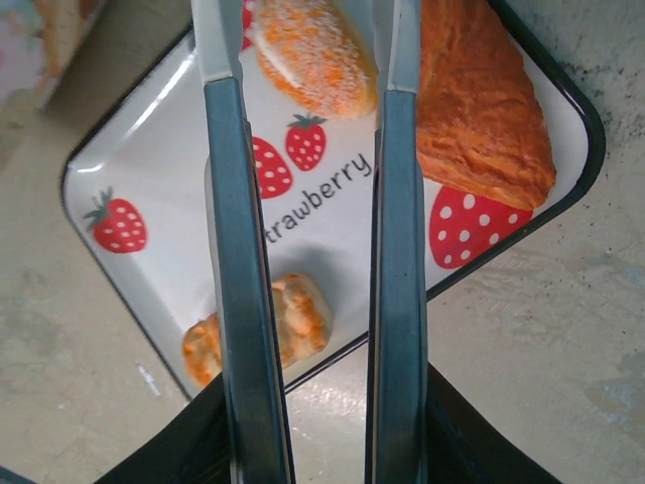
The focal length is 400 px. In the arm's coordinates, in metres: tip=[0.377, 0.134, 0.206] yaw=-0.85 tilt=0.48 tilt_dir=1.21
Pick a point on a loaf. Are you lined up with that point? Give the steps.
Loaf: at (312, 56)
Going straight down, the gripper lands at: (328, 374)
Gap right in the image ≈ -0.045 m
Gap up in the image ≈ 0.134 m
Image right, in the arm's axes = (cos(yaw), sin(yaw)) = (cos(-0.85), sin(-0.85)) = (0.660, -0.751)
Image up, in the arm's axes = (-sin(yaw), cos(yaw)) = (0.751, 0.660)
Move = gap right × image right + gap up × image up = -0.045 × (0.660, -0.751) + 0.134 × (0.751, 0.660) = (0.071, 0.122) m
Goal = tip + move = (0.377, 0.134) + (0.071, 0.122) = (0.448, 0.256) m
Length of the move = √(0.071² + 0.122²) = 0.141 m
Lined up (within 0.02 m)? 0.141 ≥ 0.02, so no
